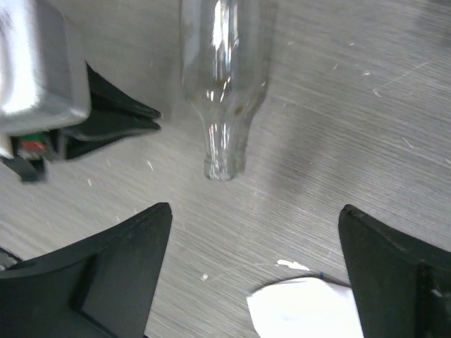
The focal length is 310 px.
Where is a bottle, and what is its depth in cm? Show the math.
Pixel: (223, 75)
Edge pixels: (183, 90), (263, 89)
Span in pixels = √((263 - 183)² + (90 - 89)²) = 80 px
True span ≈ 7.7 cm
Depth = focal length · true span / span in pixels = 310 · 7.7 / 80 = 29.8 cm
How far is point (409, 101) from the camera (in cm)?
24.4
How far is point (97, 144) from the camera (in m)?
0.240
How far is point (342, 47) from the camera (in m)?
0.251
